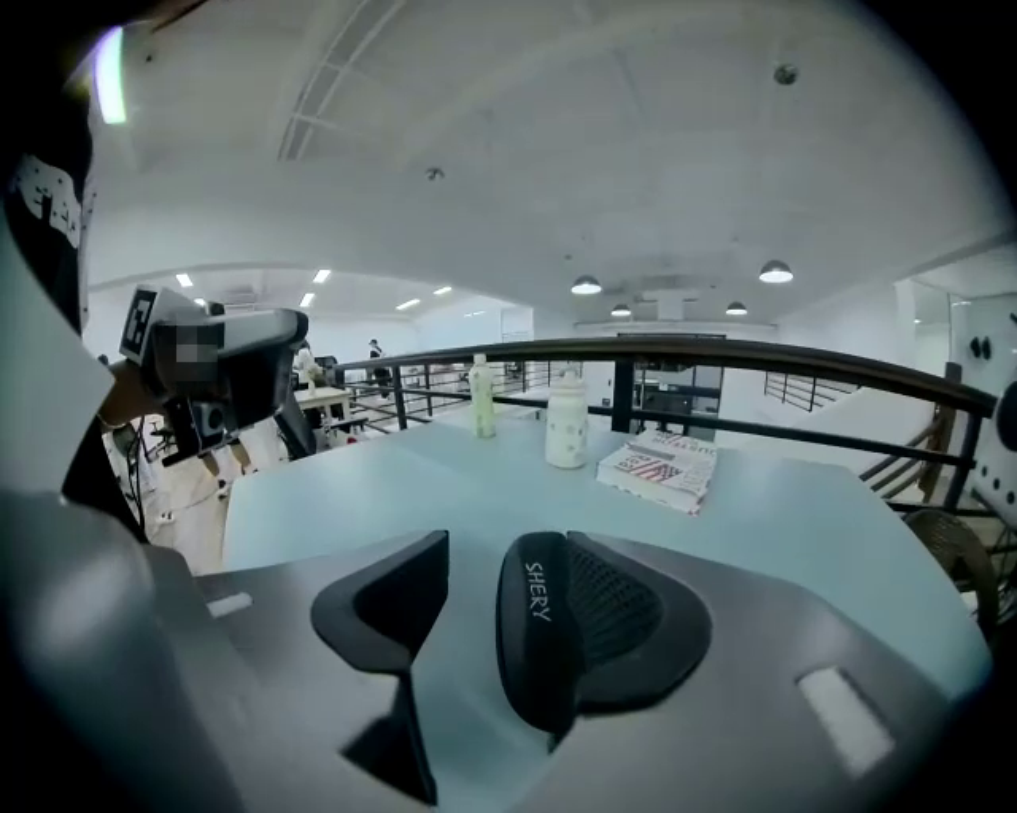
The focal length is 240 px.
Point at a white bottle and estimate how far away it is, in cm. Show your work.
Pixel: (566, 419)
Edges: (545, 419), (587, 419)
Span in pixels = 587 − 545 = 42 px
Real span ≈ 7.6 cm
Depth = focal length × real span / span in pixels = 240 × 7.6 / 42 = 43.4 cm
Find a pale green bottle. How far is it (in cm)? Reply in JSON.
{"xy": [482, 397], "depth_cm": 62.5}
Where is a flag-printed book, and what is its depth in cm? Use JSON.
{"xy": [658, 466], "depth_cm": 35.5}
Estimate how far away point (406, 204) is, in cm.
242.6
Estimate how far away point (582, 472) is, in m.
0.43
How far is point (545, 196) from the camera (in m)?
2.85
